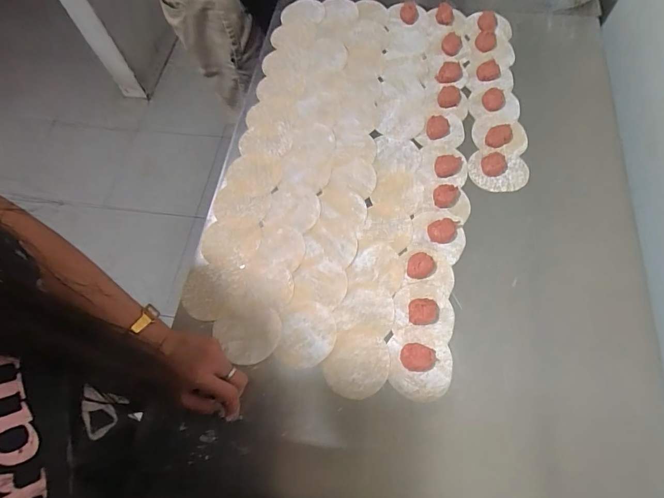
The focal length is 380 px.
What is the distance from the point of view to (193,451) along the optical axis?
0.441 m

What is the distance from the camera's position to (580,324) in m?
0.479

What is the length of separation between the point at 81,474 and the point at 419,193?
0.533 m

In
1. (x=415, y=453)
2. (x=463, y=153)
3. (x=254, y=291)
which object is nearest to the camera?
(x=415, y=453)

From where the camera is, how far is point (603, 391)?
0.443 meters

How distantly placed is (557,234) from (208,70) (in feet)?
2.974

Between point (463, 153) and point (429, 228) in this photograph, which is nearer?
point (429, 228)

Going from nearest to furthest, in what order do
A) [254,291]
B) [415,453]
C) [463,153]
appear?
[415,453], [254,291], [463,153]

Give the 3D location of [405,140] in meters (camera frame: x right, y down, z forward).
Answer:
(0.116, -0.171, 0.605)

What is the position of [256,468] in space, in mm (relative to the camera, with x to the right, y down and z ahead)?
(-86, 249, 436)

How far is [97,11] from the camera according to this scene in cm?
157.6

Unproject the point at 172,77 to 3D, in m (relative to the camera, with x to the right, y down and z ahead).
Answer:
(-0.746, -0.800, 1.791)

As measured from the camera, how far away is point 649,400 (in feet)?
1.436

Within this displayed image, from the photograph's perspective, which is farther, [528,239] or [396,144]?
[396,144]

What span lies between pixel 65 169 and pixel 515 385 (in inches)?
80.09

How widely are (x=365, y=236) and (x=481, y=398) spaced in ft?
0.821

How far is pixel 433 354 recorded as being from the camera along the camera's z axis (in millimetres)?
459

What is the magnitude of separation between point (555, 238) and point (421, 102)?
0.298 meters

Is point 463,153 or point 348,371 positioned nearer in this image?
point 348,371

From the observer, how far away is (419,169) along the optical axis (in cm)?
58.9

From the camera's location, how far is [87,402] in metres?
0.401

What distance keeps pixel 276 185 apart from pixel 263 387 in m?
0.291

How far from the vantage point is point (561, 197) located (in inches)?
22.07
